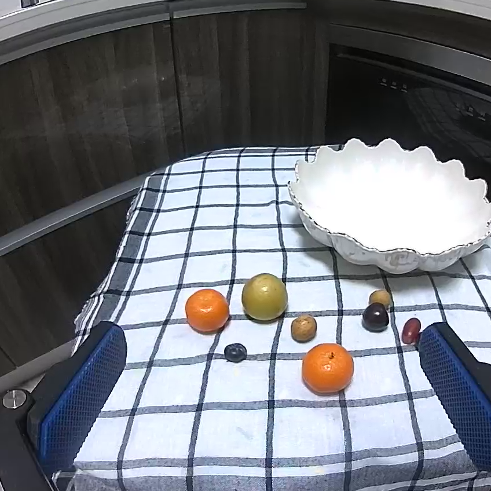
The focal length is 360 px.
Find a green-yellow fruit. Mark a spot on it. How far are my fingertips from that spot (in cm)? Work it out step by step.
Where the fingertips would meet: at (270, 315), depth ~ 13.1 cm
Green-yellow fruit: at (264, 297), depth ~ 34.8 cm
Forward = object depth - fingertip depth = 34.8 - 13.1 = 21.7 cm
Right of the fingertips ~ -0.7 cm
Down from the fingertips ~ 3.9 cm
Distance = sqrt(forward**2 + right**2 + down**2) = sqrt(21.7**2 + (-0.7)**2 + 3.9**2) = 22.1 cm
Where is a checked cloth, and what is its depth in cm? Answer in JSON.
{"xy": [219, 432], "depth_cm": 26.1}
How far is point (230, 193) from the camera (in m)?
0.562
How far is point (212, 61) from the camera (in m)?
0.689
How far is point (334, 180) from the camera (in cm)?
54.8
